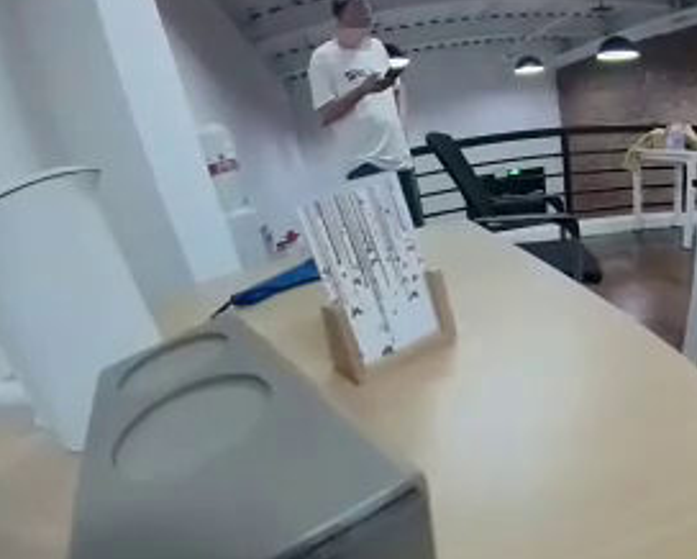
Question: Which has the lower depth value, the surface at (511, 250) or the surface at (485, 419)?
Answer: The surface at (485, 419).

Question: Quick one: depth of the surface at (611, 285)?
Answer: 228 cm.

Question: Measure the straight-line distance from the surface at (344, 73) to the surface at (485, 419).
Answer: 207 cm.

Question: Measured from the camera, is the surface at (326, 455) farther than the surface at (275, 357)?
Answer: No.

